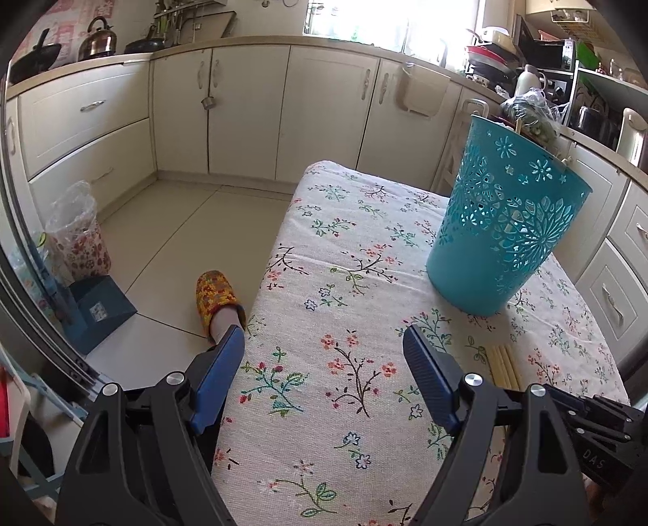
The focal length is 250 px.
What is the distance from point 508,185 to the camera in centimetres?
13.1

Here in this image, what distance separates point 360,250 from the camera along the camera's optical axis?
243mm

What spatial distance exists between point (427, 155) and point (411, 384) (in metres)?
1.094

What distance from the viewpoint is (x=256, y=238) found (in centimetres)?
92.9

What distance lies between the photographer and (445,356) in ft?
0.281

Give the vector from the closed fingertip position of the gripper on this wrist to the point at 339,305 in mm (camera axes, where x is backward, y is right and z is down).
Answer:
(-56, 13, -3)

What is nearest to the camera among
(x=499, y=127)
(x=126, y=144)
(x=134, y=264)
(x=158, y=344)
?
(x=499, y=127)

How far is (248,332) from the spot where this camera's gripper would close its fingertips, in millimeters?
56

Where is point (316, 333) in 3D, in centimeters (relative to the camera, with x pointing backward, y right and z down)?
(-16.3, -0.4, 4.7)

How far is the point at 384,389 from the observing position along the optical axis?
13.8 centimetres

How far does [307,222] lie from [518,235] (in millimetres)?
202

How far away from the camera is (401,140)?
3.148 feet

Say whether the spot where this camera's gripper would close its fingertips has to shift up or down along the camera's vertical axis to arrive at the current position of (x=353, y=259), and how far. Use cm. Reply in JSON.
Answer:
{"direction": "up", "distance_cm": 3.8}

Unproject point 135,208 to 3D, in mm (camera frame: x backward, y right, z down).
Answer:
(-963, -933, -271)

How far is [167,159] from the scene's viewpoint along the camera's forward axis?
3.598 feet

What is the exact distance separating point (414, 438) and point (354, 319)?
0.096m

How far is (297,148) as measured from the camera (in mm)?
1044

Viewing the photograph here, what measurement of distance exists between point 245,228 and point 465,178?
908mm

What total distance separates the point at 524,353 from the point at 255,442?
23.9 cm

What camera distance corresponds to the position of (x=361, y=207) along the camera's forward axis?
0.312m

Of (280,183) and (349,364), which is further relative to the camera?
(280,183)

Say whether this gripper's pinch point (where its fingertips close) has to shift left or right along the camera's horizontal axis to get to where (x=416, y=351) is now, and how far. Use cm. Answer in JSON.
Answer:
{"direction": "right", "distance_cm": 4.1}

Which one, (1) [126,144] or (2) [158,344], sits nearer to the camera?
(2) [158,344]

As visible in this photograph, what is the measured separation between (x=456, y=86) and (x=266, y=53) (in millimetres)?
817

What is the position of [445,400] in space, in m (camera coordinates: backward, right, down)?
(-0.067, 0.041, 0.046)

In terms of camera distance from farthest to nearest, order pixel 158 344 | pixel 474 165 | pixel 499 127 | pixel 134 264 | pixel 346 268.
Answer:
pixel 134 264 > pixel 158 344 > pixel 346 268 > pixel 474 165 > pixel 499 127
